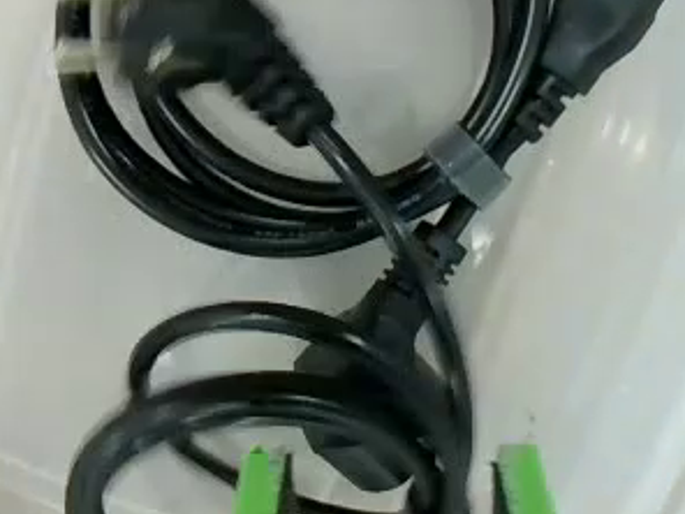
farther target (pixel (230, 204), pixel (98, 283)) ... Pixel (98, 283)
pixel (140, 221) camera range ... 0.233m
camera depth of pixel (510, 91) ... 0.194m
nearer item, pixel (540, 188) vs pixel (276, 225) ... Pixel (276, 225)
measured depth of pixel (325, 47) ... 0.222m
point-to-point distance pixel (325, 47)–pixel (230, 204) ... 0.052m
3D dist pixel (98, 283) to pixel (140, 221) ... 0.024m
